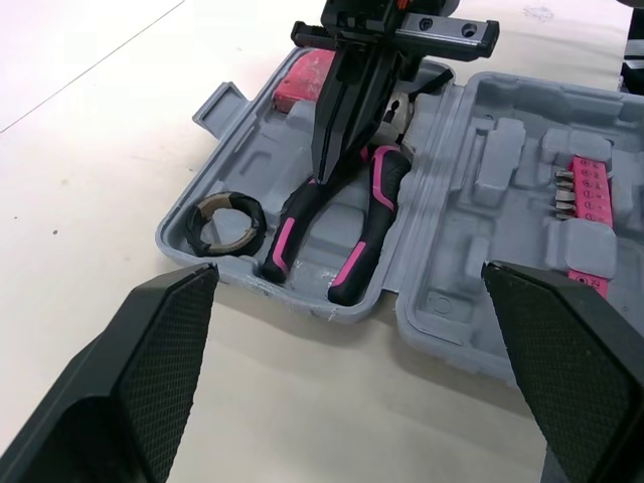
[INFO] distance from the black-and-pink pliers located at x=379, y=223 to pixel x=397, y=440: 9.8 centimeters
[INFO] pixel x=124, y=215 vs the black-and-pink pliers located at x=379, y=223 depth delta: 3.4 centimeters
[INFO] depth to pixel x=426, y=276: 18.3 centimeters
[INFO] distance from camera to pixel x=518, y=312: 8.6 centimeters
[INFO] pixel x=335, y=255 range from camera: 19.7 centimeters
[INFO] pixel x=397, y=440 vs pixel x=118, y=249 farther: pixel x=118, y=249
